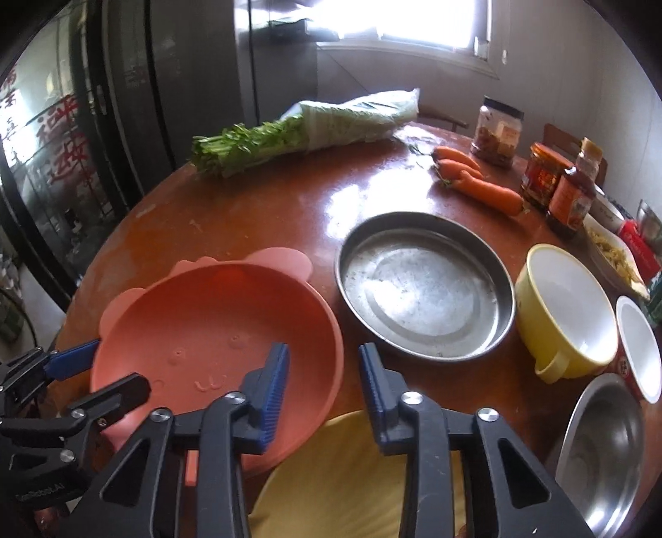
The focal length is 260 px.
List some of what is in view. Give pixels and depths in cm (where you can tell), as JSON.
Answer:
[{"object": "yellow bowl", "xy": [570, 306]}, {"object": "round metal pan", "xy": [421, 289], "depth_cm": 18.5}, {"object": "steel bowl", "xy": [599, 446]}, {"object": "dark glossy cabinet", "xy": [62, 165]}, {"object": "yellow fluted plate", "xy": [343, 467], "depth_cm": 9.8}, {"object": "small white bowl", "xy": [639, 347]}]

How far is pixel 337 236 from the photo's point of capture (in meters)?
0.225

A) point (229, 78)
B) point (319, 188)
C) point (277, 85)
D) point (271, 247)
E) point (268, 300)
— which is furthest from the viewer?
point (277, 85)

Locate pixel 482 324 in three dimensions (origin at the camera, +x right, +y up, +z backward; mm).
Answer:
(114, -31, -161)

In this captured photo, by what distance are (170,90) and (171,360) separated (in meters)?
1.111

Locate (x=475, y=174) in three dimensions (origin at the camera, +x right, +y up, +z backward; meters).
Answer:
(0.213, 0.156, -0.297)

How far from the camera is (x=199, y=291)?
161 mm

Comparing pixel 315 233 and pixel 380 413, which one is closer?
pixel 380 413

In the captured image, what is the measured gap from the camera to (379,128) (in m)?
0.374

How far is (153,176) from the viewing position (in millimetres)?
1076

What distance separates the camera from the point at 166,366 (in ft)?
0.443

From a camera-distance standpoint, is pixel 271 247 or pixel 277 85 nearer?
pixel 271 247

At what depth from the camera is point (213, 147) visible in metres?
0.277

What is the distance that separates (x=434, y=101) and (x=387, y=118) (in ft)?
3.177

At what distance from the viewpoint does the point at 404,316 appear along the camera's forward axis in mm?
170

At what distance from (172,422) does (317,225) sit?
0.204 m

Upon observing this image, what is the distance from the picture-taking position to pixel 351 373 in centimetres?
14.3

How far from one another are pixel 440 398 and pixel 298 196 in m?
0.239
